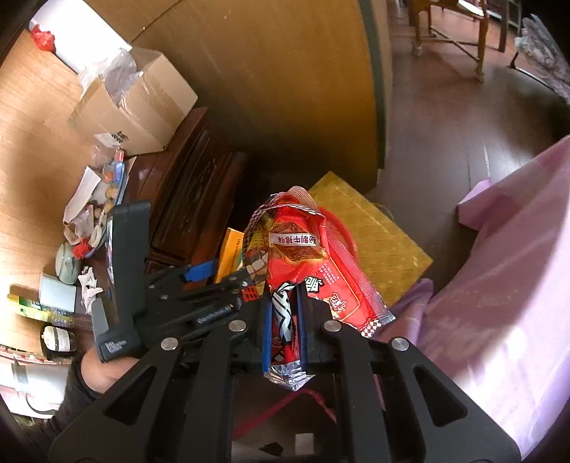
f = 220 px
between the surface at (413, 314) and the surface at (288, 90) which is further from camera
a: the surface at (288, 90)
b: the surface at (413, 314)
Answer:
a
between the surface at (373, 223) and the surface at (169, 320) which is further from camera
a: the surface at (169, 320)
b: the surface at (373, 223)
Answer:
b
between the surface at (316, 192) and the surface at (385, 116) which is further from camera
a: the surface at (316, 192)
b: the surface at (385, 116)
Answer:
a
What depth would a depth sensor at the camera report for the surface at (395, 203)?
a: 36.7 cm
b: 114.7 cm
c: 64.9 cm
Answer:
c
